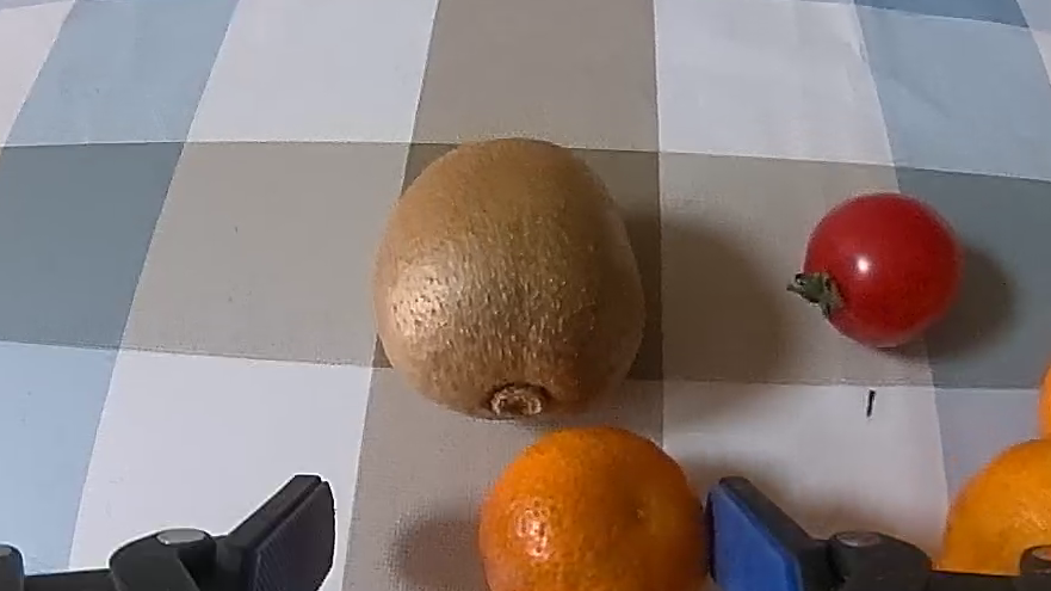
- Grasp planning: width of the kiwi? In centimeters, please. Answer in a sentence.
- In reality, the kiwi is 4.9 centimeters wide.
- The tomato seen at x=882, y=259 and the kiwi seen at x=511, y=308: distance? In centimeters, please. Reply in plain English.
- Straight-line distance, the tomato seen at x=882, y=259 to the kiwi seen at x=511, y=308: 8.0 centimeters.
- From where this photo was taken, how far away is the kiwi? In centimeters, please. Answer in a sentence.
- Looking through the camera, the kiwi is about 15.2 centimeters away.
